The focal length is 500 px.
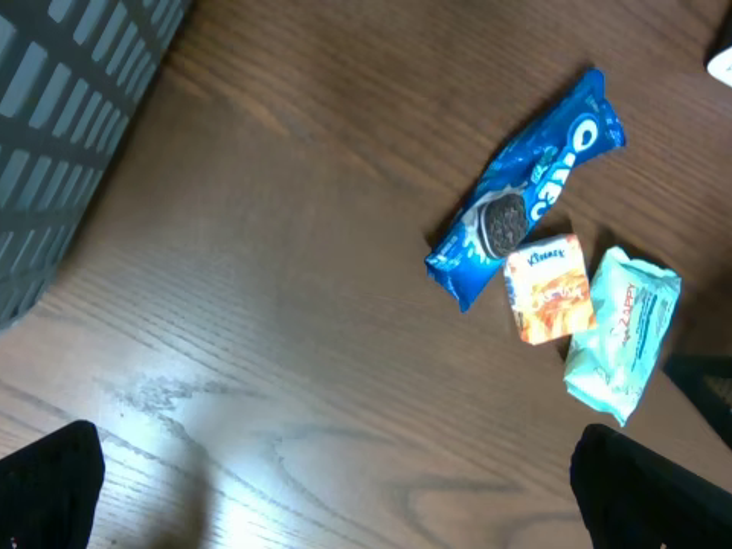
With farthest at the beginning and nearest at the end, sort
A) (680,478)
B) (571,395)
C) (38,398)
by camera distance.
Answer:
1. (571,395)
2. (38,398)
3. (680,478)

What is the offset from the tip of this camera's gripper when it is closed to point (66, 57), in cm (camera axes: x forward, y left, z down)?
(9.6, 11.4, -12.2)

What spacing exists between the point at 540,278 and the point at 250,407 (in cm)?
23.4

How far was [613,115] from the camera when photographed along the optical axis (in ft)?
1.224

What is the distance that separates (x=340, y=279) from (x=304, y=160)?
91 mm

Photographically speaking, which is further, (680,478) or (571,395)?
(571,395)

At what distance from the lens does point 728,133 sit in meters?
0.419

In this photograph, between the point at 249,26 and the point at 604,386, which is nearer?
the point at 249,26

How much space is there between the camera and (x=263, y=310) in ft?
1.189

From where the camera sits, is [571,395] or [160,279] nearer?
[160,279]

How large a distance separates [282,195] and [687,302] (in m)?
0.343

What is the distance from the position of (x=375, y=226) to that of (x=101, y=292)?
0.669 feet

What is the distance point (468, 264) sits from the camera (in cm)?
35.8

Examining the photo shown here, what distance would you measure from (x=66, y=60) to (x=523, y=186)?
285 millimetres

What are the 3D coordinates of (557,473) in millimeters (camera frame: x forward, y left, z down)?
(417, -157, 164)

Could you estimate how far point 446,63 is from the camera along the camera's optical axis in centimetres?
37.1

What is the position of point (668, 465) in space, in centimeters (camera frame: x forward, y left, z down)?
(7.7, -4.6, 2.9)

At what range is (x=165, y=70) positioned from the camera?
0.335m

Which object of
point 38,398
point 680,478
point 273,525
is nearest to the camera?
point 680,478

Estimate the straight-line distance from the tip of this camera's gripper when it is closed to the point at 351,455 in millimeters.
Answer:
308

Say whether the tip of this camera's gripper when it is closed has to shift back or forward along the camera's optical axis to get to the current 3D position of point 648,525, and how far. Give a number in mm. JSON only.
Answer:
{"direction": "back", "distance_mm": 17}

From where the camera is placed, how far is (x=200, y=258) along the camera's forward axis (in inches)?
13.80

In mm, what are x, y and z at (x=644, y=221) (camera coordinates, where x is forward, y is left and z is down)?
(412, -223, -42)

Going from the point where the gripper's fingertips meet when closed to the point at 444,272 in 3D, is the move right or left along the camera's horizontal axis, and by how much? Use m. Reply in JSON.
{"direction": "right", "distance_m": 0.063}

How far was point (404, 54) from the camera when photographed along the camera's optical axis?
1.196 feet

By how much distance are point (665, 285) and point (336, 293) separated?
26.0 centimetres

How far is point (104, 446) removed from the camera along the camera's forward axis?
34.8cm
